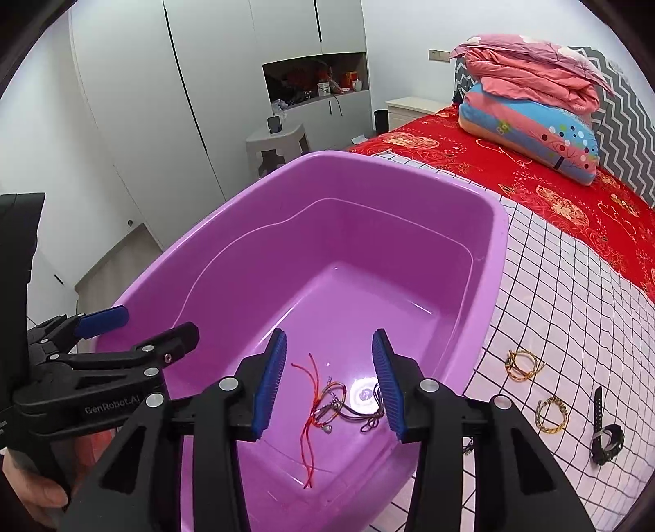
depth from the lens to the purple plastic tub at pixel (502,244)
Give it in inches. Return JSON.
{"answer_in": 6.3}

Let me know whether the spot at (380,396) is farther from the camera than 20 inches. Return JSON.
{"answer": false}

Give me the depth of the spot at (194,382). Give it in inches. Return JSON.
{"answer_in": 10.5}

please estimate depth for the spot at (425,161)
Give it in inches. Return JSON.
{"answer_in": 25.4}

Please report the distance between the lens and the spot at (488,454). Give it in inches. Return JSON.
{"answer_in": 2.0}

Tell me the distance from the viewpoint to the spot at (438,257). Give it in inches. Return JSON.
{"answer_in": 11.0}

